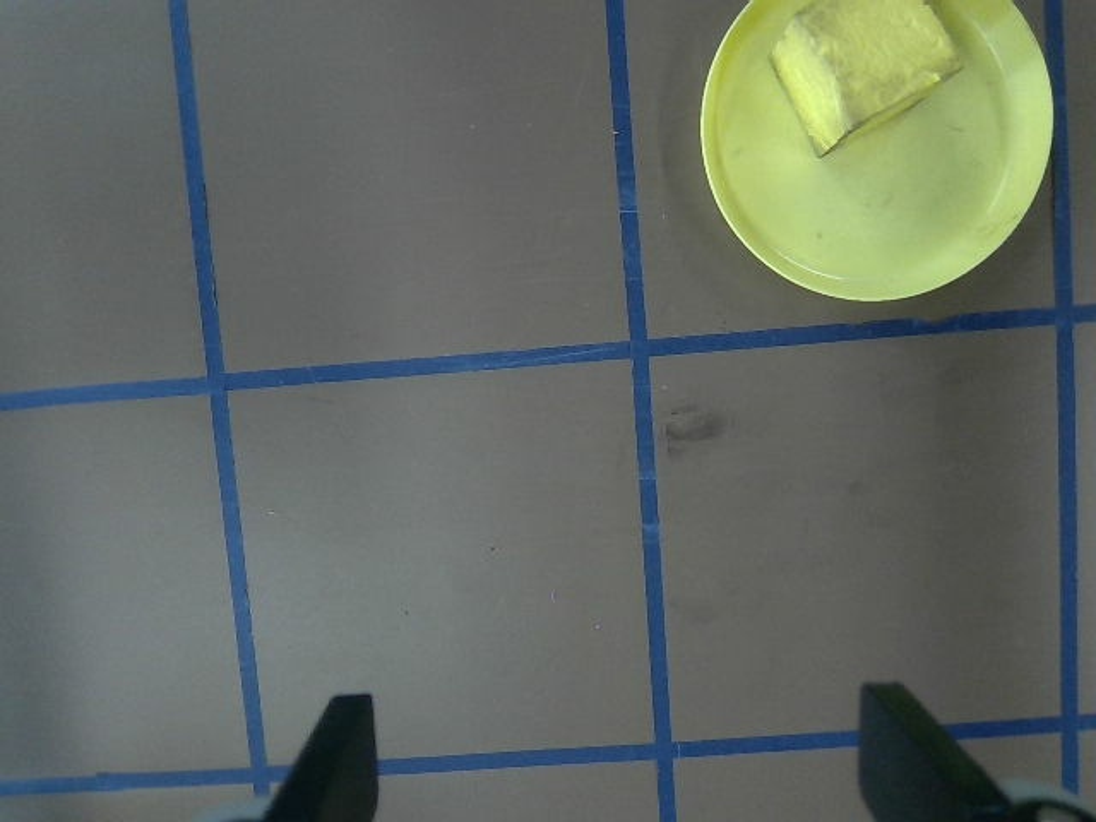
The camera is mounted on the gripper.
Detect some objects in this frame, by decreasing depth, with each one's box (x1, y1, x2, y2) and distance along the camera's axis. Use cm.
- yellow plate: [700, 0, 1053, 301]; 43.7 cm
- yellow sponge: [771, 0, 962, 156]; 39.7 cm

